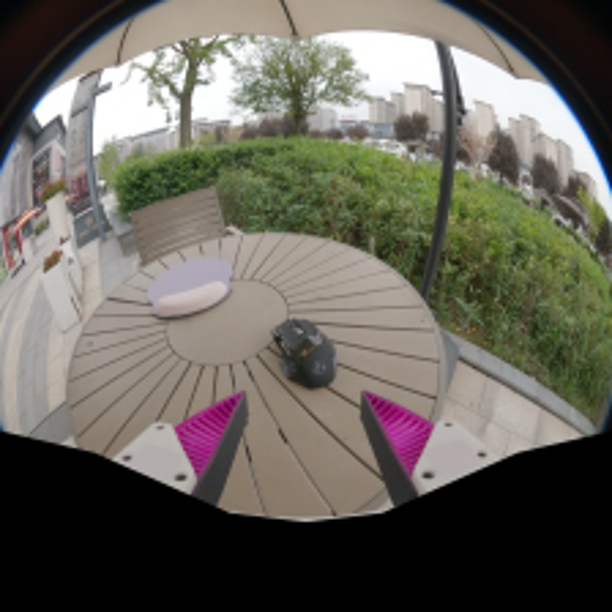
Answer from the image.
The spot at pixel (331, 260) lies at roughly 61cm from the camera.
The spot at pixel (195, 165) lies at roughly 289cm from the camera.
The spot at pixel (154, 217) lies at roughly 96cm from the camera.
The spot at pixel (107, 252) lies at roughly 262cm from the camera.
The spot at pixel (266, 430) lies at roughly 27cm from the camera.
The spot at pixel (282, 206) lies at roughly 239cm from the camera.
